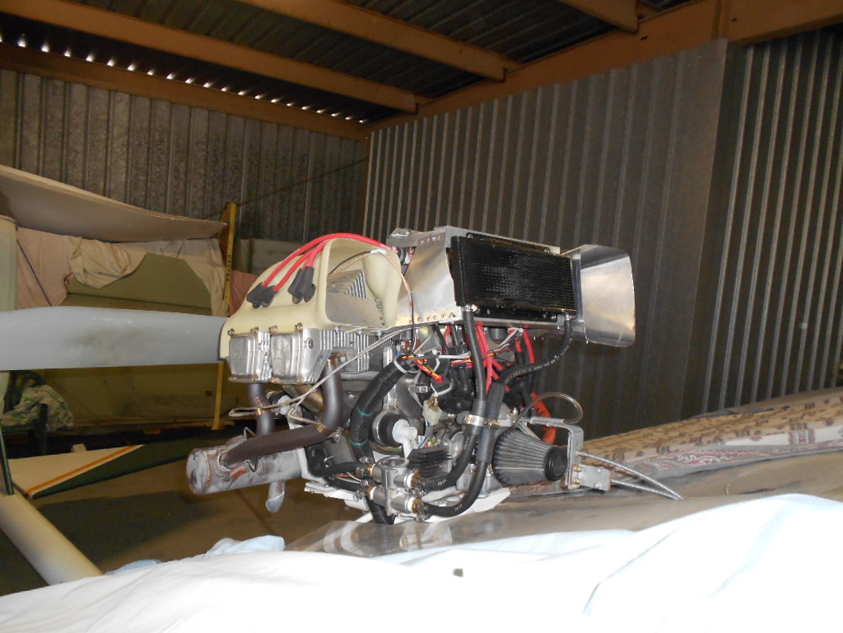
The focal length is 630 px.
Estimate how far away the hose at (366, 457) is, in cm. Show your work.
Edges: (393, 361), (376, 522)
True span ≈ 24.6 cm
Apparent span = √((393 − 376)² + (522 − 361)²) = 162 px
Depth = focal length × true span ÷ apparent span = 630 × 24.6 ÷ 162 = 95.7 cm
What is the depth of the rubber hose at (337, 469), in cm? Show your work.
Edges: (314, 475), (361, 475)
True span ≈ 6.8 cm
Apparent span = 361 − 314 = 47 px
Depth = focal length × true span ÷ apparent span = 630 × 6.8 ÷ 47 = 91.1 cm
